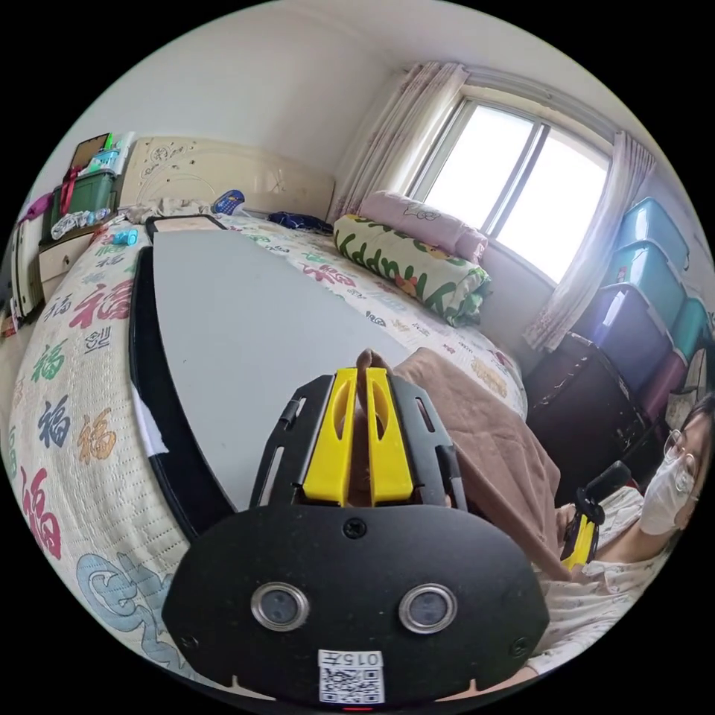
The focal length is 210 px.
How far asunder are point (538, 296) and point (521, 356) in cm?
49.7

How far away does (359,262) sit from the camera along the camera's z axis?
1.348 m

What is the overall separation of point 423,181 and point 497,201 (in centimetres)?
85.6

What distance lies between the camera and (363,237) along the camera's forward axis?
1261 millimetres

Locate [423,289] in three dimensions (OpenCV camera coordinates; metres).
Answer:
(0.362, -0.424, 1.111)

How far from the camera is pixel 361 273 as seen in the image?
3.837 ft

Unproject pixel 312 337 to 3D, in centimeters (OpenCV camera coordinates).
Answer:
(-10.2, -5.9, 44.3)

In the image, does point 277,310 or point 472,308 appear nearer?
point 277,310

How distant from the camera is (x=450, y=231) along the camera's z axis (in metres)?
1.047

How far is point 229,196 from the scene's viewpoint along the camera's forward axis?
1329 millimetres

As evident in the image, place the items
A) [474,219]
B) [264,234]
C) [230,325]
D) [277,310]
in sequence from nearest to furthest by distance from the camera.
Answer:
[230,325] → [277,310] → [264,234] → [474,219]

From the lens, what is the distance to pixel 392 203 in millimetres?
1256

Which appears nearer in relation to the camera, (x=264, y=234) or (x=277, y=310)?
(x=277, y=310)

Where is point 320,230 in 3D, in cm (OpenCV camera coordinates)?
(-41.3, -141.5, 193.2)

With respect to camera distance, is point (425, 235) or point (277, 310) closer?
point (277, 310)

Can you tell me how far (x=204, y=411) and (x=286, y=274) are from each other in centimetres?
59.2

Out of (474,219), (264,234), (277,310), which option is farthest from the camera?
(474,219)

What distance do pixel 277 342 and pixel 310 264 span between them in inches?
26.40

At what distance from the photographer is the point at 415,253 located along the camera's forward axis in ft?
3.640

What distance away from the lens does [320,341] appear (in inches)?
17.35

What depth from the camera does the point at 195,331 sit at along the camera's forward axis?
313 millimetres

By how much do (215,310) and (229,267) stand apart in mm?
310

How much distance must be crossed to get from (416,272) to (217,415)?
1.173 metres
